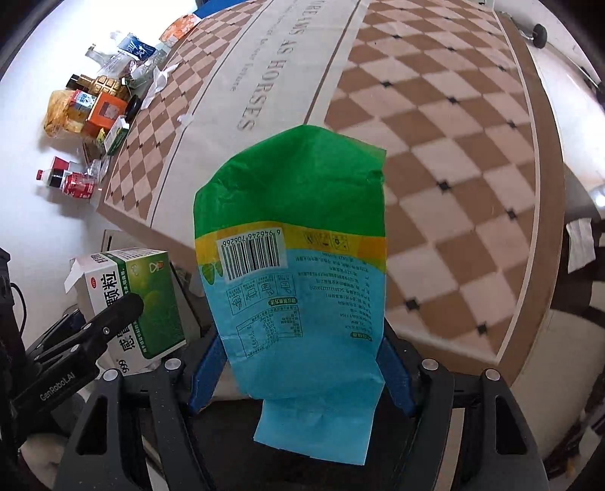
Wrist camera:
Input: Tell which is farther away: pixel (x=191, y=213) or pixel (x=419, y=166). Use a full sentence.
Output: Of pixel (x=191, y=213) and pixel (x=419, y=166), the camera is farther from pixel (x=191, y=213).
Input: Less than 0.05 m from the camera: is that where the green-and-blue food bag at (x=291, y=264) is? (Y/N)
Output: N
Input: which is nearer, pixel (x=264, y=169) or the checkered cloth at (x=453, y=188)
Use a full sentence.
Output: Comparing pixel (x=264, y=169) with the checkered cloth at (x=453, y=188), the nearer to the camera is pixel (x=264, y=169).
Input: Give me the depth of pixel (x=378, y=230). Measure in metres. Use a full sentence.
Output: From where the picture was taken, pixel (x=378, y=230) is about 0.075 m away.
Input: What's the 3D distance pixel (x=191, y=213) to the checkered cloth at (x=453, y=188) (metres)? Use a full sentence.
Output: Measured point to point, pixel (x=191, y=213) and the checkered cloth at (x=453, y=188) are 0.321 m apart.
